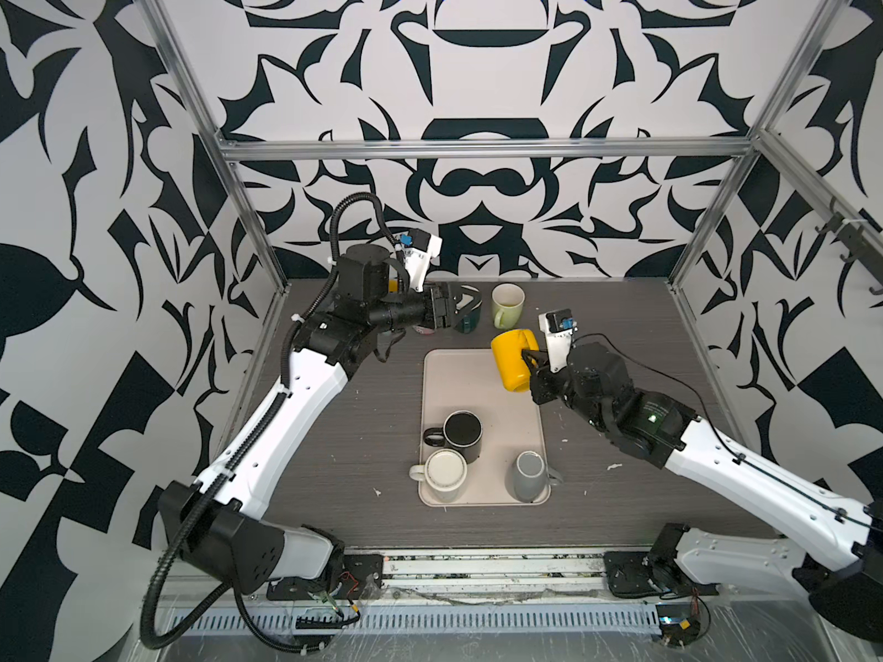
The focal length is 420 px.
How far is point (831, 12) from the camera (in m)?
0.742
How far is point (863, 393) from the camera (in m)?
0.685
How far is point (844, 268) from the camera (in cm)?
73.7
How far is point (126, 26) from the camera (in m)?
0.715
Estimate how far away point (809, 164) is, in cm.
81.2
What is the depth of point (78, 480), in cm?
61.1
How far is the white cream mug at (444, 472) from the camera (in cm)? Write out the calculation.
Real span ≈ 8.4 cm
Edge pixels: (427, 458), (461, 486)
Apparent span = √((461 − 427)² + (486 − 458)²) = 44 px
Depth = focal length × real span ÷ apparent span = 420 × 8.4 ÷ 44 = 80.2 cm
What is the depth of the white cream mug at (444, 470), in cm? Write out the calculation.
Real span ≈ 9.0 cm
Edge pixels: (429, 489), (460, 451)
Apparent span = √((460 − 429)² + (489 − 451)²) = 49 px
Depth = focal length × real span ÷ apparent span = 420 × 9.0 ÷ 49 = 77.1 cm
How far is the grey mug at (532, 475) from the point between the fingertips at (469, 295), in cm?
35.9
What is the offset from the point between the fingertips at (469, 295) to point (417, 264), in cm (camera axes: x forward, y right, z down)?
-6.3, -7.9, -4.2
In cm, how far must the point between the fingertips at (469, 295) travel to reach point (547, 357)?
16.3
